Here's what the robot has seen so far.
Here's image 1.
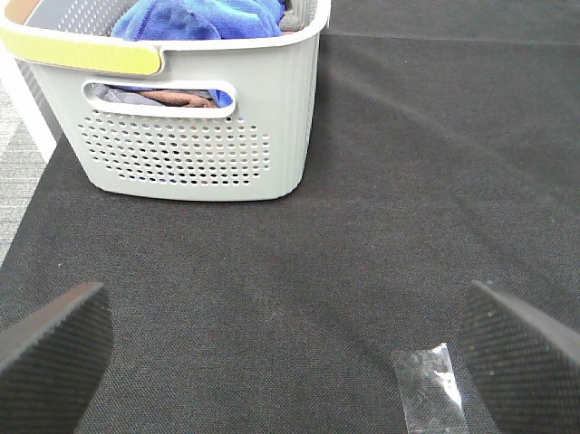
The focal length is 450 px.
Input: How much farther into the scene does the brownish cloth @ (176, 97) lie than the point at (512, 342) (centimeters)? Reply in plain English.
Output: 38.7 centimetres behind.
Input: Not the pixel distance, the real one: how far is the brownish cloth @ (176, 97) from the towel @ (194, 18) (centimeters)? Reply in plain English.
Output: Best guess: 9.8 centimetres.
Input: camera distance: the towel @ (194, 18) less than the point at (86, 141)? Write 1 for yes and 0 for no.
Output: 0
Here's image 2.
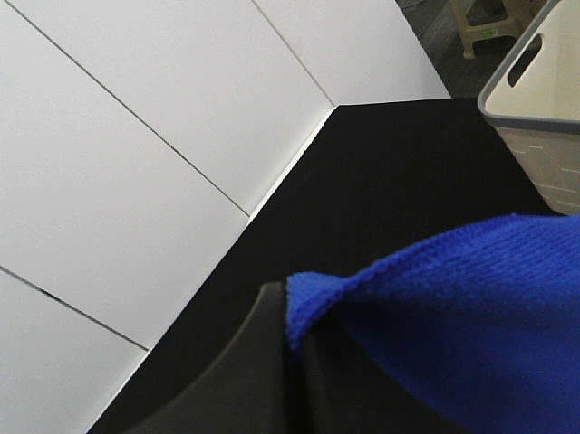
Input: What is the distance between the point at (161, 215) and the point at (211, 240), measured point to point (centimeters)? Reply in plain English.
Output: roughly 11.9 centimetres
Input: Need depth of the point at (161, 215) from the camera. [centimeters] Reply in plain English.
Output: The depth is 85.7 centimetres.
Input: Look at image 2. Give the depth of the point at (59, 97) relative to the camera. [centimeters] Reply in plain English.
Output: It's about 74.3 centimetres away.
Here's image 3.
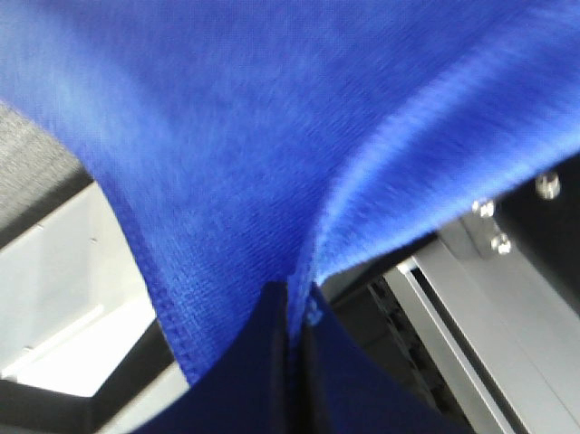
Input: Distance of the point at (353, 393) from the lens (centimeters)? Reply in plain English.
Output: Roughly 6.9 centimetres.
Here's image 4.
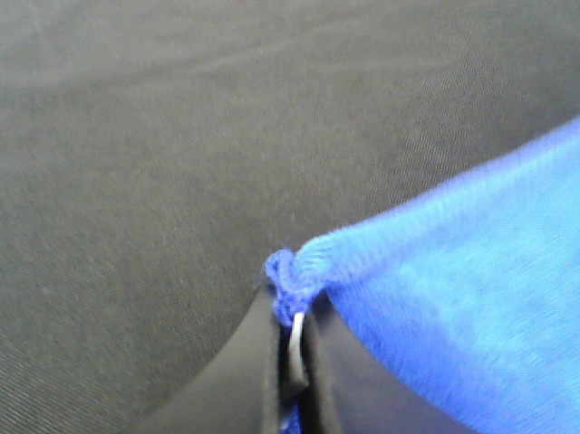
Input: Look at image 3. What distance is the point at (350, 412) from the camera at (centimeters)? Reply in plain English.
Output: Maybe 6.3 centimetres.
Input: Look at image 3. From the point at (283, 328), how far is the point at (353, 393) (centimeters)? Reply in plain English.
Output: I get 2.6 centimetres.
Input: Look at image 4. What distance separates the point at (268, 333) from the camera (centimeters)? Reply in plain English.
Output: The camera is 9.0 centimetres from the point at (268, 333).
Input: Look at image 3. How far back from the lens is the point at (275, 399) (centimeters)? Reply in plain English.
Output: It's roughly 6.7 centimetres from the lens.
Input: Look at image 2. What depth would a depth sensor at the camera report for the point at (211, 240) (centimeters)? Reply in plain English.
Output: Its depth is about 91.9 centimetres.
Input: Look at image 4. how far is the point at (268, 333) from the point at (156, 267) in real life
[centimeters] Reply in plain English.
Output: Looks like 19.6 centimetres.
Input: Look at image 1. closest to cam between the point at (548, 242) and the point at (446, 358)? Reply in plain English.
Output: Looks like the point at (446, 358).
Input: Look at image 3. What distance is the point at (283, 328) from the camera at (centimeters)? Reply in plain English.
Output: Depth: 9.3 centimetres.
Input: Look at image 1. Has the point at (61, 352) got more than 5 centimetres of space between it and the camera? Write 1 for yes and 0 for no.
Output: 1
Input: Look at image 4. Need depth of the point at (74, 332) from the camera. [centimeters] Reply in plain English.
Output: It's 25.0 centimetres away.
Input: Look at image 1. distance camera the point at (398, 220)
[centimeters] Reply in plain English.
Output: 45.0 centimetres from the camera.
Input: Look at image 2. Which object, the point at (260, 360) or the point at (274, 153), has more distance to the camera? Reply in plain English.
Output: Looks like the point at (274, 153).
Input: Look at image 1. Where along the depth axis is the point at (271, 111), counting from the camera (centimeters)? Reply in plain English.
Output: About 36.6 centimetres.
